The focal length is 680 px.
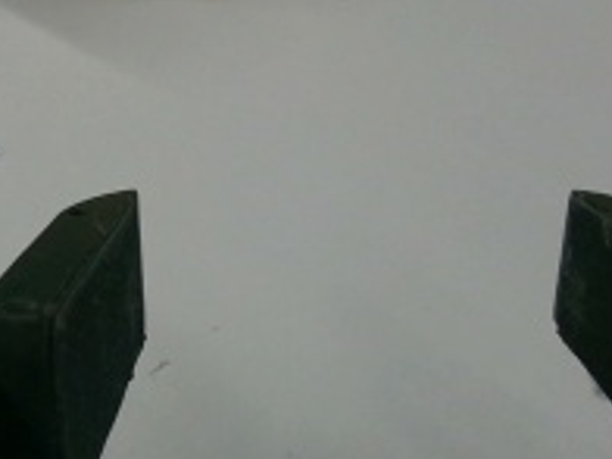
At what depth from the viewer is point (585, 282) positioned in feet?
0.318

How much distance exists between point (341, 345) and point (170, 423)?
2.00 inches

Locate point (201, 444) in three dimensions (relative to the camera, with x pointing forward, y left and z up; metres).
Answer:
(0.168, 0.026, -0.052)

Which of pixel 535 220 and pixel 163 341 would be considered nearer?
pixel 163 341

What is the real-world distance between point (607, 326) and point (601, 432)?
101 millimetres

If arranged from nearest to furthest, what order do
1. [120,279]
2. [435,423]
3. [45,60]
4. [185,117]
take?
1. [120,279]
2. [435,423]
3. [185,117]
4. [45,60]

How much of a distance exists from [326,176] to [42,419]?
17.9cm

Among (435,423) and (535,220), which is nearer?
(435,423)

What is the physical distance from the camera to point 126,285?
0.299 feet

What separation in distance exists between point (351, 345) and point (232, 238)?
53mm

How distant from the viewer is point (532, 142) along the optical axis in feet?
0.864

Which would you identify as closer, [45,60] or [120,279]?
[120,279]

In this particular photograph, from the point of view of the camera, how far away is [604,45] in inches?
12.64

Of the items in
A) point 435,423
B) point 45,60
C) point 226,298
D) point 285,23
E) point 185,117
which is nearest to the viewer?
point 435,423

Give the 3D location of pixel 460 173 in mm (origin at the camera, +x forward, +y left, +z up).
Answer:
(247, -56, 21)

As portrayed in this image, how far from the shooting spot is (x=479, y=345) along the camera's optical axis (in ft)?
0.638

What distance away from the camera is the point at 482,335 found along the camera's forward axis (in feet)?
0.646

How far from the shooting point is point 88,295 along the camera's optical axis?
0.249 feet

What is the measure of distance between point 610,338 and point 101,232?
6.8cm

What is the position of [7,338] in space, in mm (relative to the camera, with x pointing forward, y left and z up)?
(67, 29, -11)

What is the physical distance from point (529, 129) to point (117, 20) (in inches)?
7.45

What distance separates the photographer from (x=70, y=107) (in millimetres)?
259

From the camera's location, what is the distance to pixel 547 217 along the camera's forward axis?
0.234 meters
